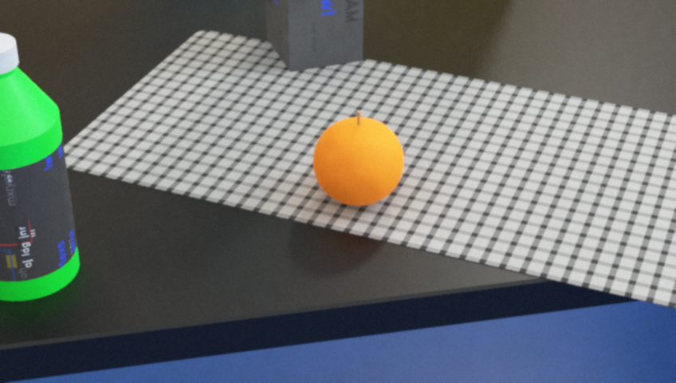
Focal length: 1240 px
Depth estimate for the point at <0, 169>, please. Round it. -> 72 cm
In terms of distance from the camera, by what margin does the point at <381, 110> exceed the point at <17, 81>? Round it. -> 26 cm
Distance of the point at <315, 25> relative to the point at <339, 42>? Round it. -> 3 cm
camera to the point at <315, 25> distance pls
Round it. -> 102 cm
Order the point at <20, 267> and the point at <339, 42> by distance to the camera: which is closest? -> the point at <20, 267>
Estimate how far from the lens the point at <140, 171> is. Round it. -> 90 cm
